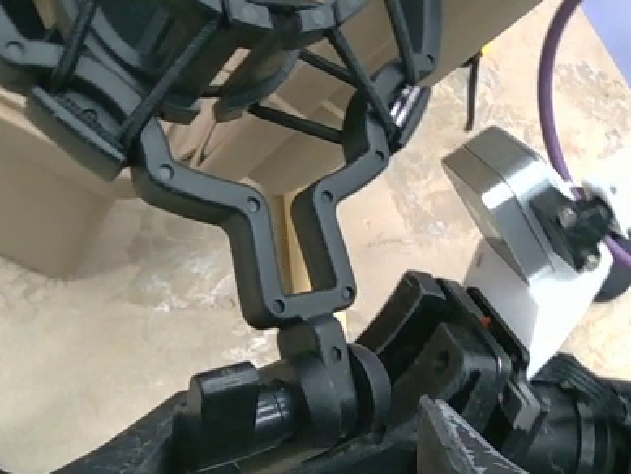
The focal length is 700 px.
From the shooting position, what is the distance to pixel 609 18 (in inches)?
31.16

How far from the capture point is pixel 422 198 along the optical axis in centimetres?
56.5

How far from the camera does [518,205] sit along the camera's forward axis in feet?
0.69

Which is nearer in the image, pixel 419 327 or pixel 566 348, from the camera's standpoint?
pixel 419 327

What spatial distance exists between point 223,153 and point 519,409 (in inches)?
5.02

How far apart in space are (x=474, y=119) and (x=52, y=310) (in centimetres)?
40.3

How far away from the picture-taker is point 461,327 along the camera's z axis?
0.768 feet

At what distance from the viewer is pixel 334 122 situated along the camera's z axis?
22.1cm

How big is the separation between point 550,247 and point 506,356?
3.8 cm

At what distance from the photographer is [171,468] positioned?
111mm

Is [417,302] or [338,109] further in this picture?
[417,302]

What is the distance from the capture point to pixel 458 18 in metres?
0.18

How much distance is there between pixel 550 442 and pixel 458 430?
139mm

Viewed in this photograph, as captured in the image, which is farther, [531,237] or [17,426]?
[17,426]

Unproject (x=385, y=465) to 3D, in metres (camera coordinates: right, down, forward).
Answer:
(0.024, 0.078, 0.232)

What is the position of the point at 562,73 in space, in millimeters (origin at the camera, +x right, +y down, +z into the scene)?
(258, -169, 729)

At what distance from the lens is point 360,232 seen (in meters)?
0.52
